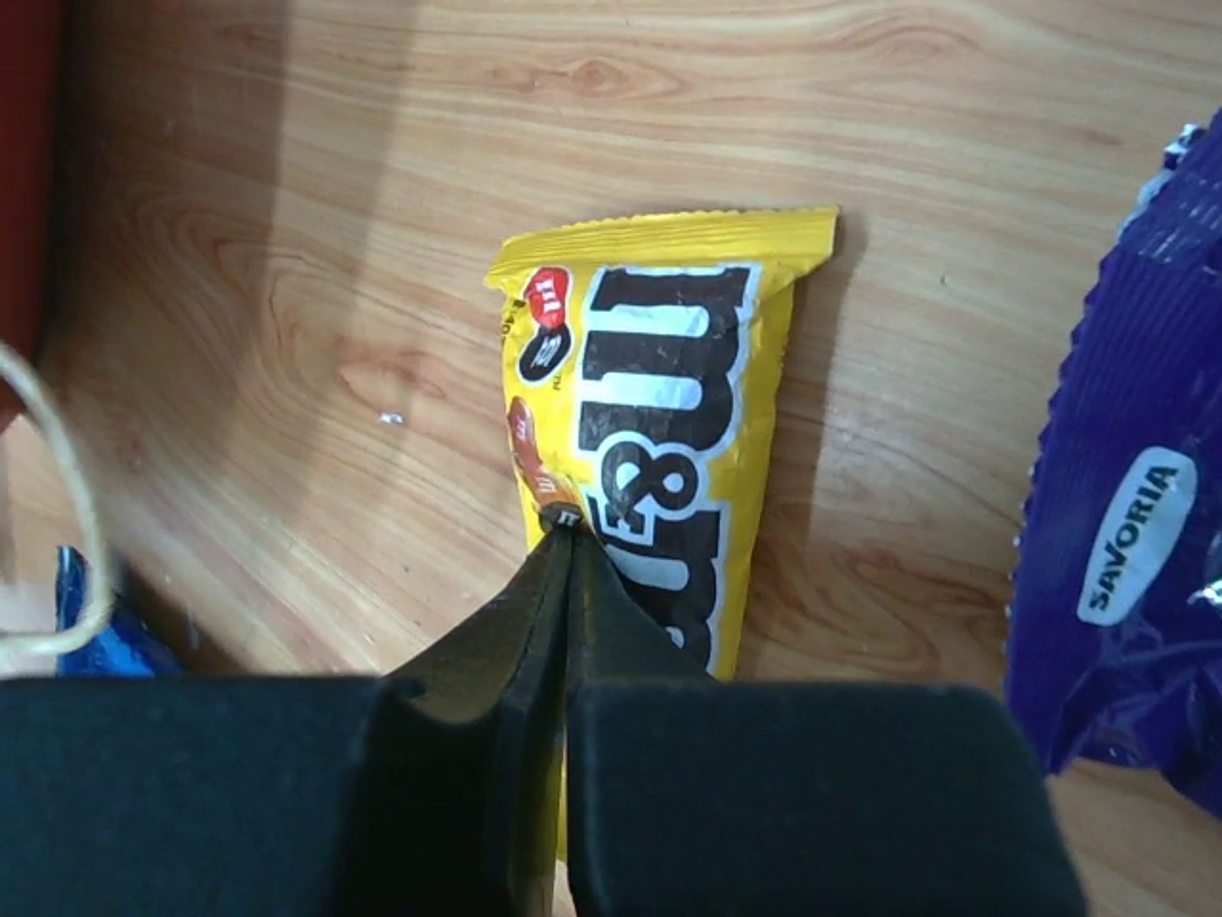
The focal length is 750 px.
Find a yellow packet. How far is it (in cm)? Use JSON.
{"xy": [646, 323], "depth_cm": 12.0}
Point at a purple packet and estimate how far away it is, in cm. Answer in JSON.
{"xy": [1114, 679], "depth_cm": 9.2}
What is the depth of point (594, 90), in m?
0.151
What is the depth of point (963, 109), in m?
0.110
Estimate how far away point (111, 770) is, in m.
0.031
